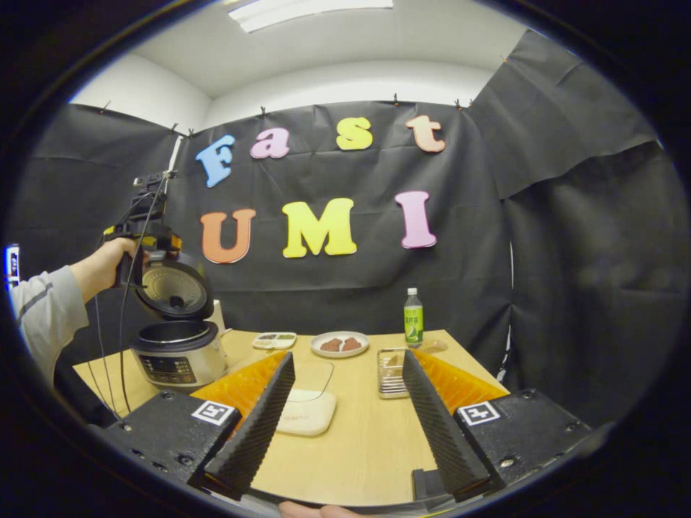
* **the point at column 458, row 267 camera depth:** 978 millimeters
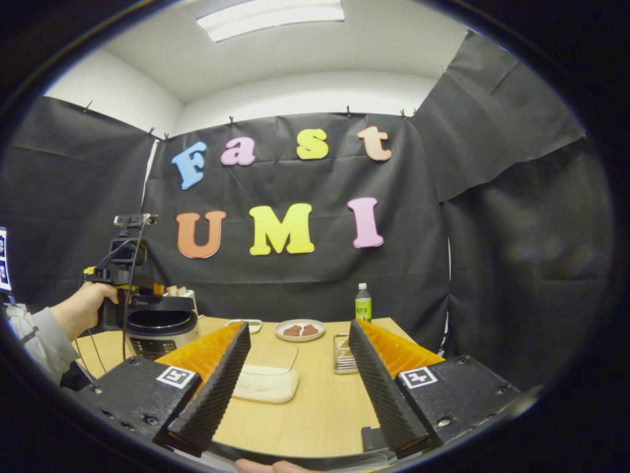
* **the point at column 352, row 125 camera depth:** 1285 millimeters
